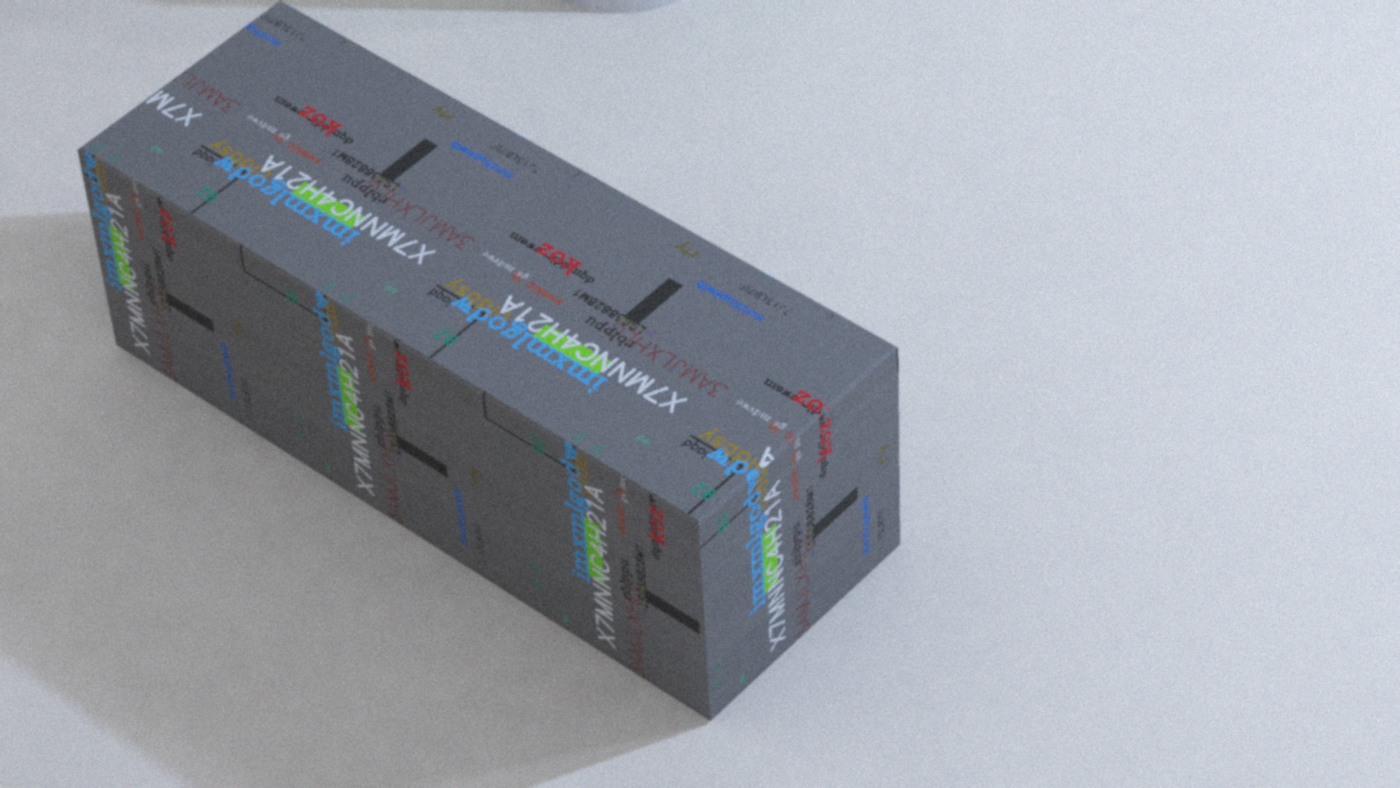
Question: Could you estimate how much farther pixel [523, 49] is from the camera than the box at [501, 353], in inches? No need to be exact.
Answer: 7

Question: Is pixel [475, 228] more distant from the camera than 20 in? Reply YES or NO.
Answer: YES.

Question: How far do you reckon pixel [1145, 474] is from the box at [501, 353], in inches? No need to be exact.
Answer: 7

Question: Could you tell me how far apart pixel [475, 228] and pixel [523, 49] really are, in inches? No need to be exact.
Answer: 7

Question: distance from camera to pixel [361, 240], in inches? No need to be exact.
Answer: 41

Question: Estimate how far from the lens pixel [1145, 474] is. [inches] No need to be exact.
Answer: 42

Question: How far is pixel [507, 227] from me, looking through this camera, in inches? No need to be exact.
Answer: 41

